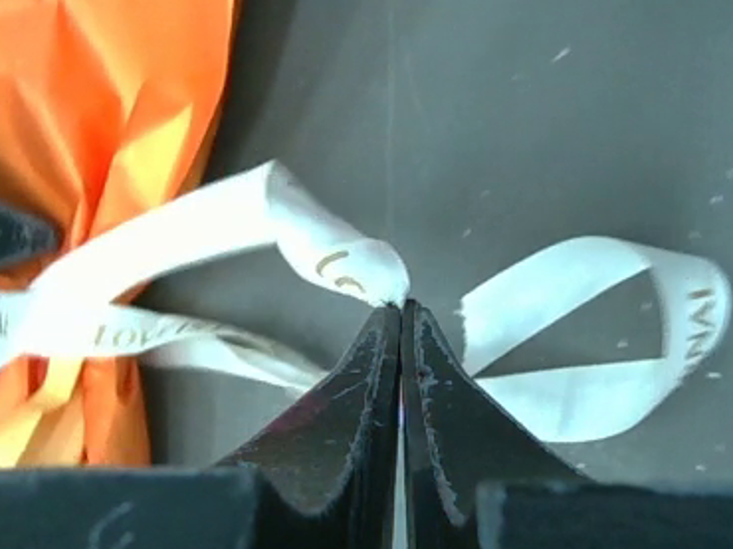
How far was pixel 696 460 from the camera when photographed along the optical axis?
0.248m

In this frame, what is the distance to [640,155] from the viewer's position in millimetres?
268

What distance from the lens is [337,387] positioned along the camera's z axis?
103mm

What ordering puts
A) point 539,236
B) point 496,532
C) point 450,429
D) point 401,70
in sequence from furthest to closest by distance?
point 401,70, point 539,236, point 450,429, point 496,532

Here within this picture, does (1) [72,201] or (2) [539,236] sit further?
(1) [72,201]

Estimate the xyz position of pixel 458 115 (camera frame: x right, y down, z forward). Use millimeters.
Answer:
(37, -63, 305)

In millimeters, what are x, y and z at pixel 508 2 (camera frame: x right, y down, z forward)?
(57, -108, 300)

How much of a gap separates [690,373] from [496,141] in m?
0.111

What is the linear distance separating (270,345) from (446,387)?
226 millimetres

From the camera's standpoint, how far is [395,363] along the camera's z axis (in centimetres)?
11.4

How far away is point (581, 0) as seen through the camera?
28.6cm

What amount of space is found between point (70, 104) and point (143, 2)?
0.056 meters

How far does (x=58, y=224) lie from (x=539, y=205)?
0.714 ft

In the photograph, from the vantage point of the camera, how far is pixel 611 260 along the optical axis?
10.48 inches

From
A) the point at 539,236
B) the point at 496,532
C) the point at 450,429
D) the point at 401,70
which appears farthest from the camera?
the point at 401,70

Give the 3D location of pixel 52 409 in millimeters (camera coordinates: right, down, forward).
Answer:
(-126, 54, 326)

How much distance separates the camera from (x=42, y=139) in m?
0.348

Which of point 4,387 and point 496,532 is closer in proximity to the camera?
point 496,532

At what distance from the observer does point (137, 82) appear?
0.332 m

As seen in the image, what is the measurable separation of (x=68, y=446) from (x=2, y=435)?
26mm

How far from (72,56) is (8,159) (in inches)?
2.27

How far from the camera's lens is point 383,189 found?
1.039 feet

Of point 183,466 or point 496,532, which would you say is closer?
point 496,532
